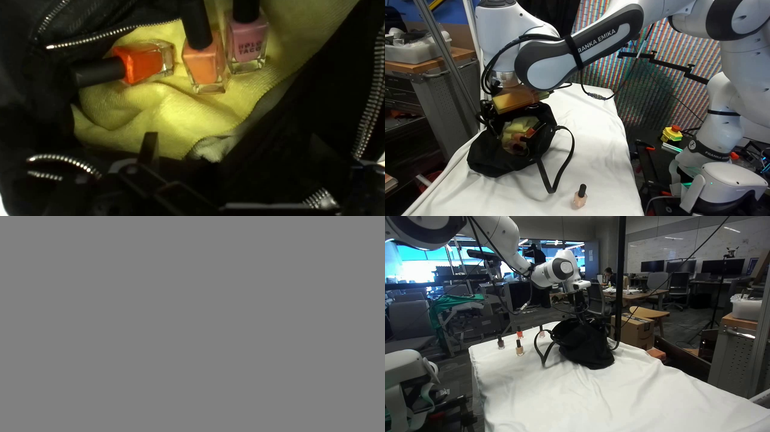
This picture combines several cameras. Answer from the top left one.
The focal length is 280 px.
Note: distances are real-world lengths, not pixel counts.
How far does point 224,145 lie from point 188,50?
0.091 meters

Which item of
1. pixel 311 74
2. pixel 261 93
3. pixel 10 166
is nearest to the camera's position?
pixel 10 166

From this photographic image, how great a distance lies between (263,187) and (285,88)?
77 mm

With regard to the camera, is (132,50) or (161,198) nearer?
(161,198)

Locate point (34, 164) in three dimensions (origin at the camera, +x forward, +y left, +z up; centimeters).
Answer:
(14.4, 8.2, -2.9)

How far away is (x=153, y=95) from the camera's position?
0.237 meters

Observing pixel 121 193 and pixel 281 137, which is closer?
pixel 121 193

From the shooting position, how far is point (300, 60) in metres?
0.210

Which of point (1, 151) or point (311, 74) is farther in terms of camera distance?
point (311, 74)

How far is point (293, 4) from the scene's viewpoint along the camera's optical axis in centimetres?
19.4

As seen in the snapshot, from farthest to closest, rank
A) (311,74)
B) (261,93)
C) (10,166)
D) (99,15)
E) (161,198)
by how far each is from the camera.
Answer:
(261,93) > (311,74) > (99,15) > (10,166) > (161,198)

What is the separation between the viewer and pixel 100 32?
6.78 inches

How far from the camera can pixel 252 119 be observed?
233 mm

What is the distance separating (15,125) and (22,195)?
0.041m

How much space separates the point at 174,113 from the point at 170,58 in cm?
4.5

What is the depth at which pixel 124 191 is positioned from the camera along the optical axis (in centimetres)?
10.8

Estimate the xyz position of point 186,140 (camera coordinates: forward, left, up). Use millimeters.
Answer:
(234, 5, -27)

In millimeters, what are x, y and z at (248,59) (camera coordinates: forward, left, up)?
(211, -41, 36)

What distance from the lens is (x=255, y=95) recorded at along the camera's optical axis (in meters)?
0.226

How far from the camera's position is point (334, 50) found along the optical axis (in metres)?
0.174

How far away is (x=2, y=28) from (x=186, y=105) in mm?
134

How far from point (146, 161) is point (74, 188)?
34 millimetres

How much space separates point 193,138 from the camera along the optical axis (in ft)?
0.769
